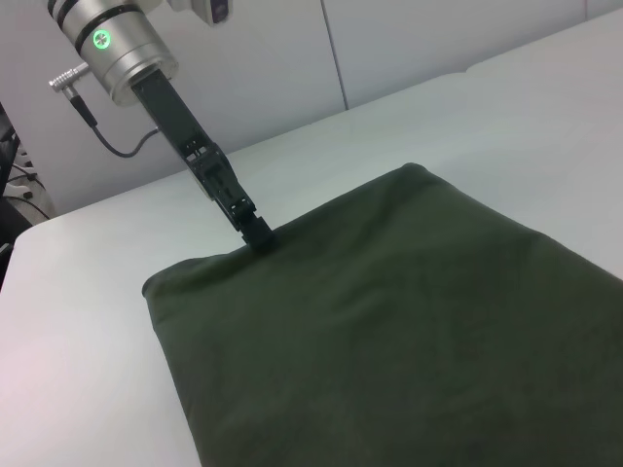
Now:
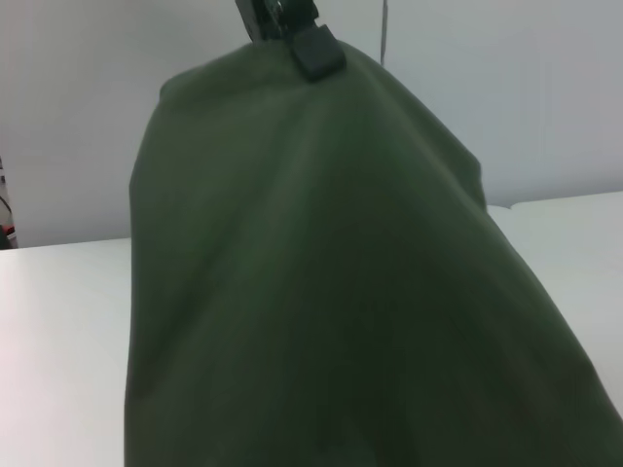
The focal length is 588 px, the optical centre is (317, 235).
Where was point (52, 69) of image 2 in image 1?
[40, 58]
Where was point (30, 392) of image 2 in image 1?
[102, 294]
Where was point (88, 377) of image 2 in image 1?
[141, 275]
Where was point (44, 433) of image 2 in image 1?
[120, 313]
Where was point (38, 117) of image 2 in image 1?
[41, 102]
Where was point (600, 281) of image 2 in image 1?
[537, 105]
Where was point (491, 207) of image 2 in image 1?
[447, 76]
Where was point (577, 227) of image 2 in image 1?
[522, 69]
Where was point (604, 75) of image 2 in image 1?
out of view
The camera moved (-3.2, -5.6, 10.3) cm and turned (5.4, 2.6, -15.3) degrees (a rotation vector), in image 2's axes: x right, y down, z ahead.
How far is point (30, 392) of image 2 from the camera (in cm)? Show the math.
In image 1: (102, 294)
Lens distortion: small
With the camera's turn undone = (102, 294) rotated by (-5.4, -2.6, 15.3) degrees = (54, 287)
Parallax in y = 287 - 392 = -105 px
Pixels from centre = 287 - 235 = 52 px
Depth = (focal length × move down - pixels from centre × move ahead) / parallax = (588 × (-5.6) - 52 × 10.3) / (-105) = (-3292.8 - 535.6) / (-105) = -3828.4 / (-105) = 36.5 cm
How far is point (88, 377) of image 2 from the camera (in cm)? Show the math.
In image 1: (141, 275)
Lens distortion: small
With the camera's turn undone = (141, 275) rotated by (-5.4, -2.6, 15.3) degrees = (99, 279)
Parallax in y = 279 - 377 = -98 px
Pixels from centre = 279 - 235 = 44 px
Depth = (focal length × move down - pixels from centre × move ahead) / parallax = (588 × (-5.6) - 44 × 10.3) / (-98) = (-3292.8 - 453.2) / (-98) = -3746 / (-98) = 38.2 cm
